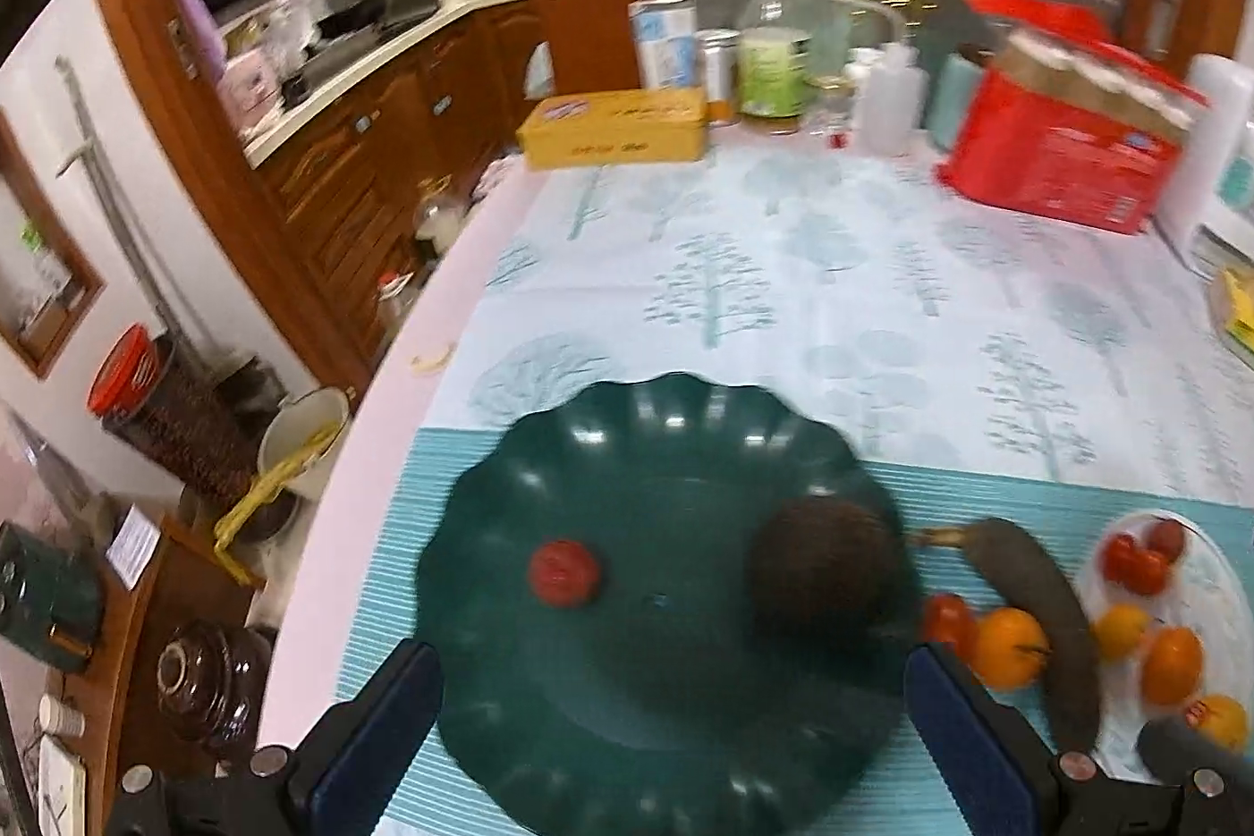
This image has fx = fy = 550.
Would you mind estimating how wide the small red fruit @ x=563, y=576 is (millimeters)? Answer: Around 33 millimeters
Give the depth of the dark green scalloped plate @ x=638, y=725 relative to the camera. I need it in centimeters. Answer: Around 22.9 centimeters
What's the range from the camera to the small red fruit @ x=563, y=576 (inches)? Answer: Around 9.5 inches
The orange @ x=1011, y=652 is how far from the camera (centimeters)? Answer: Around 20.4 centimeters
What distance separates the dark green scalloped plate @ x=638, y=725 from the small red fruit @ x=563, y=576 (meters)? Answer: Around 0.075 meters
